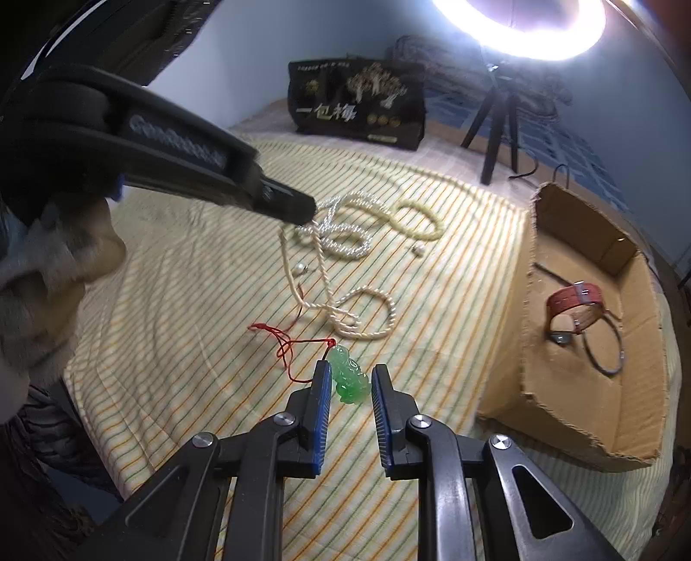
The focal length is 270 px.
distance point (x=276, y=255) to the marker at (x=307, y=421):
no marker in view
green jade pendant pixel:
(x=350, y=379)
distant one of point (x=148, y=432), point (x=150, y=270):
point (x=150, y=270)
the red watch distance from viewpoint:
0.141 meters
